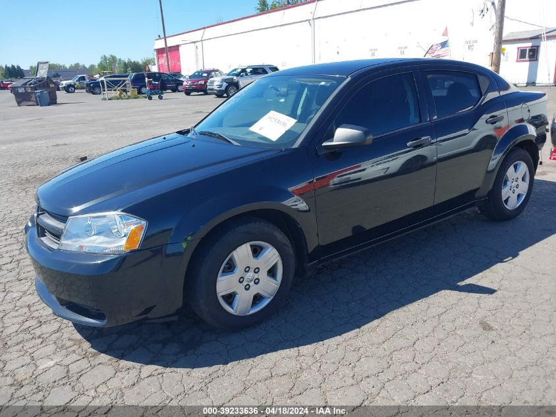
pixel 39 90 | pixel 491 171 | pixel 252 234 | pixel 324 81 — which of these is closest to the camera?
pixel 252 234

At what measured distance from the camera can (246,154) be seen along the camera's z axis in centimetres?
321

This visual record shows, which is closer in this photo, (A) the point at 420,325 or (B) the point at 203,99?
(A) the point at 420,325

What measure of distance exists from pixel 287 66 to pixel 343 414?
38450 millimetres

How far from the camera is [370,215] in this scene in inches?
140

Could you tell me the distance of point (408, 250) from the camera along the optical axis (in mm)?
4319

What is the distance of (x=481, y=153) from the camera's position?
4.27 metres

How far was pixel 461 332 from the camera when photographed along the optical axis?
3.01m

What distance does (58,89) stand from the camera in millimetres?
50894

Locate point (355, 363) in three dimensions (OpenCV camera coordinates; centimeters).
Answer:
(47, 95, 275)

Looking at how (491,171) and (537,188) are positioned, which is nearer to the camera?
(491,171)

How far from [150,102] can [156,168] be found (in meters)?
26.0

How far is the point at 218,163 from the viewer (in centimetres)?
311

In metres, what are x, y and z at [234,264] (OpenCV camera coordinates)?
(-0.29, 0.37, 2.96)

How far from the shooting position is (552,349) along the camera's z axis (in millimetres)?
2805

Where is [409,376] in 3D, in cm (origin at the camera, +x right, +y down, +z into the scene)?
(77, 98, 263)

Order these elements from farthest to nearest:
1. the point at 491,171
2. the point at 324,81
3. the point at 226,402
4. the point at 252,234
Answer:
the point at 491,171 > the point at 324,81 > the point at 252,234 > the point at 226,402

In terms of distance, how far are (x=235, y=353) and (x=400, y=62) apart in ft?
9.09

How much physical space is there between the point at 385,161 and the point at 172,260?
1.84 m

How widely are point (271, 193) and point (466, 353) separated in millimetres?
1596

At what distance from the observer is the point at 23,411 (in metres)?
2.47

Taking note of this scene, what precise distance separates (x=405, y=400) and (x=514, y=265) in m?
2.09

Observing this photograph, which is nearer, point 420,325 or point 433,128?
point 420,325
